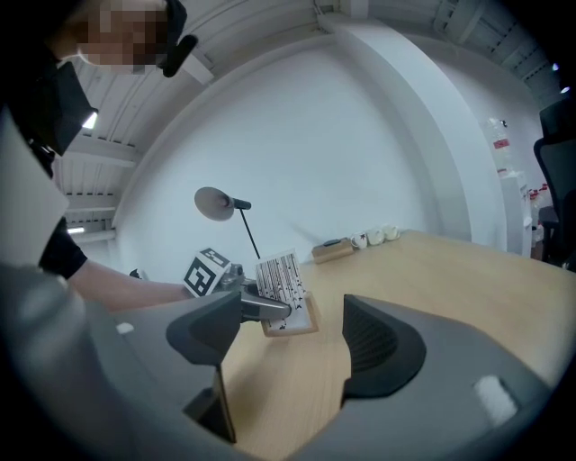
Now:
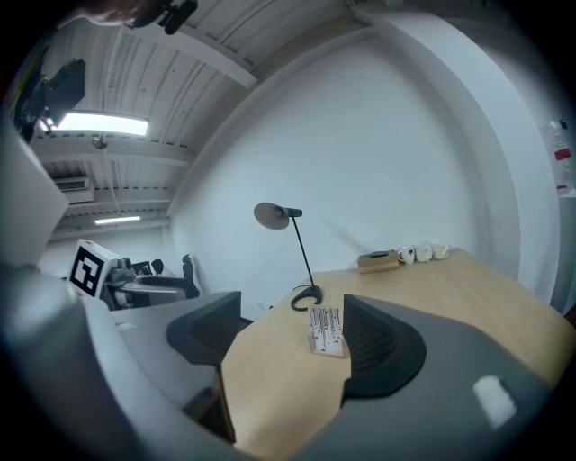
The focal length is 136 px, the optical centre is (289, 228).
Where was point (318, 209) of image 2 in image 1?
[269, 204]
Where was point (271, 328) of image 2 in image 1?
hidden
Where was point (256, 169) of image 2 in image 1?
[206, 167]
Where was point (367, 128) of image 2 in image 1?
[316, 125]
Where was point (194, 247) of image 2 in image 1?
[141, 260]
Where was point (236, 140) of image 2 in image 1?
[186, 138]
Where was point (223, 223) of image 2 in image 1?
[171, 229]
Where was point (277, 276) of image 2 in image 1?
hidden
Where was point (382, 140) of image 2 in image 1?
[329, 136]
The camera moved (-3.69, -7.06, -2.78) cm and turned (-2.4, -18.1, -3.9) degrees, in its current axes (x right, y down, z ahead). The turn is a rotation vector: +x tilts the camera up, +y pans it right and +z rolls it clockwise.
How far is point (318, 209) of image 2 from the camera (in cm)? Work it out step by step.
Same point in image 1: (269, 204)
Lens distortion: small
Without the rotation = (269, 204) rotated by (2.4, 18.1, 3.9) degrees = (314, 198)
Parallax in y = 198 - 209 = -11 px
Pixels from centre = 198 - 228 = -30 px
Depth = (focal length × move down - pixels from centre × move ahead) / parallax = (136 × (-7.06) - (-30) × (-2.78)) / (-11) = (-960.16 - 83.4) / (-11) = -1043.56 / (-11) = 94.9 cm
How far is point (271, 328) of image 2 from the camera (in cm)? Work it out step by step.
Same point in image 1: hidden, so can't triangulate
Depth by eye ≈ 45.3 cm
